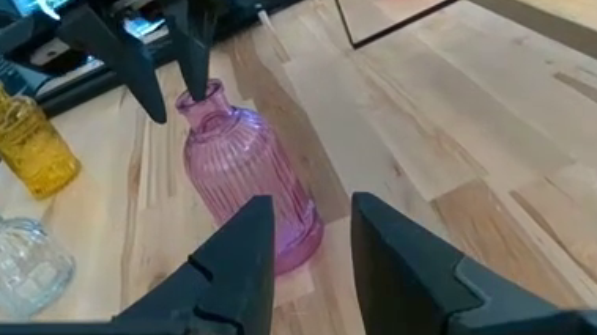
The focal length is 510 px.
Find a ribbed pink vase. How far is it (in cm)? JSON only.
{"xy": [240, 169], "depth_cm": 29.1}
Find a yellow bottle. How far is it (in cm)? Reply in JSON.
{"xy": [22, 136], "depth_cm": 53.2}
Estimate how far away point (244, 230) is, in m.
0.09
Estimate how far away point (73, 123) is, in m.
0.71
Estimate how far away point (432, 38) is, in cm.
50.3
